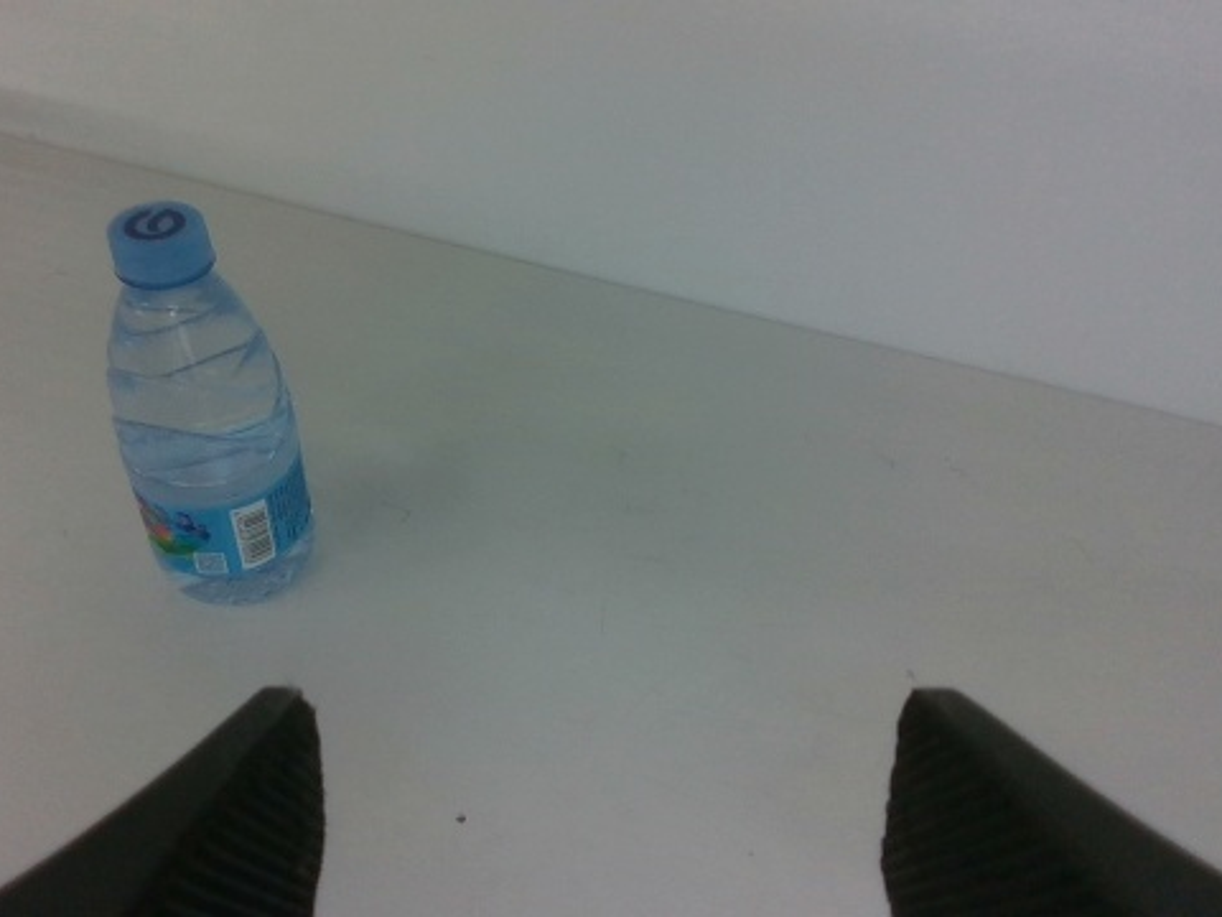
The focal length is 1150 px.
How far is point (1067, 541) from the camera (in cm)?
51.9
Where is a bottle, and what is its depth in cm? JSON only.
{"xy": [204, 421], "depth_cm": 41.4}
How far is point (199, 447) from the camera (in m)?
0.419
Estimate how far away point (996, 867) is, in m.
0.094
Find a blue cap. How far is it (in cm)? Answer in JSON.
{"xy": [159, 230], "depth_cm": 37.7}
